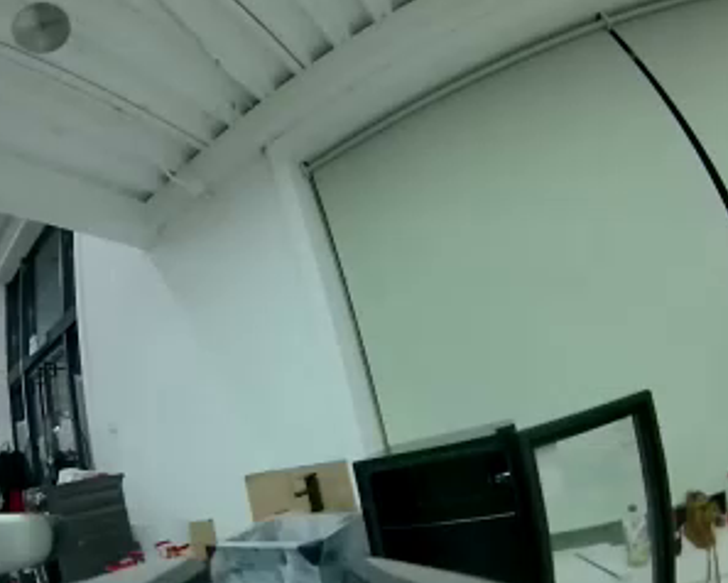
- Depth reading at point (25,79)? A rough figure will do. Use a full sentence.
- From the viewpoint of this photo, point (25,79) is 4 feet away.
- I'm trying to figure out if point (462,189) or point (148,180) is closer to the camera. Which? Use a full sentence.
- Of point (462,189) and point (148,180), nearest the camera position is point (462,189).
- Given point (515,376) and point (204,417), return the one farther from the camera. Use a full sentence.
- Between point (515,376) and point (204,417), the one lying at greater depth is point (204,417).
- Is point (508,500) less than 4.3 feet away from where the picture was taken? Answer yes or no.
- yes
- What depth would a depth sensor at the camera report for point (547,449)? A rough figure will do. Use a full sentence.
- Looking through the camera, point (547,449) is about 2 feet away.
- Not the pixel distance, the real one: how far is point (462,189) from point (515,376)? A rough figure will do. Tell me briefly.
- Straight-line distance, point (462,189) to point (515,376): 3 feet.
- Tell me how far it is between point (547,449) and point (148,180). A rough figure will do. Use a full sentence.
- As the crow flies, point (547,449) to point (148,180) is 8 feet.
